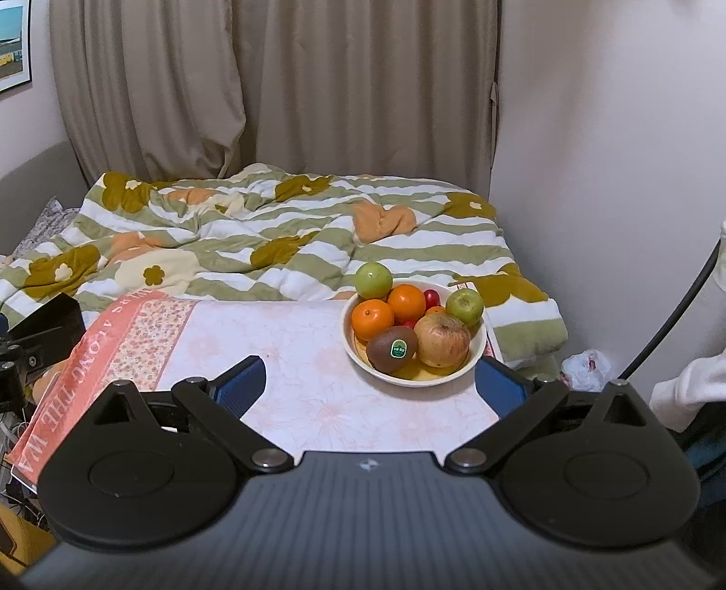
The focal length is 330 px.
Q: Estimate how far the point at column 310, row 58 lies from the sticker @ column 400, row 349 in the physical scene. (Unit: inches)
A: About 53.3 in apart.
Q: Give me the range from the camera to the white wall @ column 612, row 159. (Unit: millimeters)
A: Close to 646 mm.
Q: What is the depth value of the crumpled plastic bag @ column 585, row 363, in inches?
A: The depth is 28.8 in.
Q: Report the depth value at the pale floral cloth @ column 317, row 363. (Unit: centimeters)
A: The camera is 44.0 cm from the pale floral cloth @ column 317, row 363.
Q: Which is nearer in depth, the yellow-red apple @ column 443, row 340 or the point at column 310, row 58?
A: Should be the yellow-red apple @ column 443, row 340.
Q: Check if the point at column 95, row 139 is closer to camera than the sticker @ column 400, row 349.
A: Nope.
